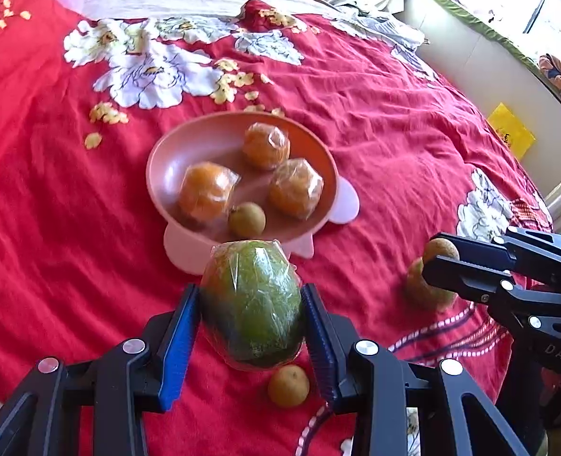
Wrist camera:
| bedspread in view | yes |
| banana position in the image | banana not found |
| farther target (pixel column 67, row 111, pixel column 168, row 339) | pixel column 67, row 111 |
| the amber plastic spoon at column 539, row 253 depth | not found |
